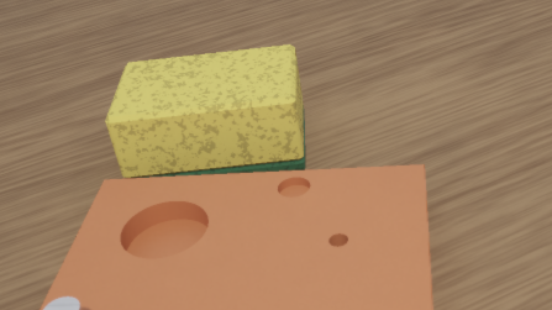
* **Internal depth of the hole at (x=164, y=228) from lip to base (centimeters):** 1.0
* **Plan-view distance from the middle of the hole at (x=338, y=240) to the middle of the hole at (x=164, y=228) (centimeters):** 7.0
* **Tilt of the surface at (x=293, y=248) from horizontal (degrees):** 0
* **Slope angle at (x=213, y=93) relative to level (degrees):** 0
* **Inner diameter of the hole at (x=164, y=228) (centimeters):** 3.4
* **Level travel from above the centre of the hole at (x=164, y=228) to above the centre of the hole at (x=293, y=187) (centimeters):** 5.4
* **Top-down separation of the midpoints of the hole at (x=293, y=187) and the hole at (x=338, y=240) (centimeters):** 3.9
